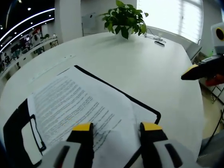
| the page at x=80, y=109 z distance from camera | 14.6 centimetres. |
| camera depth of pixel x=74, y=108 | 14.7 centimetres. |
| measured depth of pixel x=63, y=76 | 23.5 centimetres. |
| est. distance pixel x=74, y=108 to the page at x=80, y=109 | 1.3 centimetres. |
